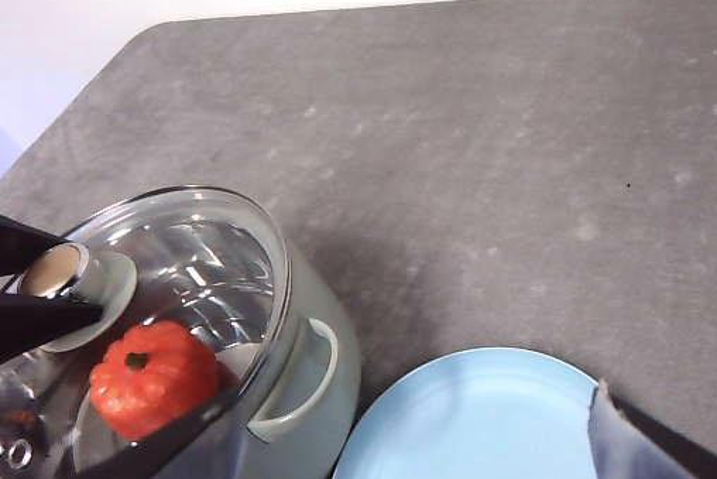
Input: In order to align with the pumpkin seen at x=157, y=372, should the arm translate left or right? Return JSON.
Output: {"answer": "left"}
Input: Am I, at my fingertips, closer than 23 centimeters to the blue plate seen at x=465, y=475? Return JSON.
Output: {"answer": false}
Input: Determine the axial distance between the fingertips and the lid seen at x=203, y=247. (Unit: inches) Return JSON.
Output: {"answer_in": 13.0}
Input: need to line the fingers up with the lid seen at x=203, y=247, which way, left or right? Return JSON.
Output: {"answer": "left"}
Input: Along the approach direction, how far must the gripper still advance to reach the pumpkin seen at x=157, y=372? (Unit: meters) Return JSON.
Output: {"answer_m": 0.240}
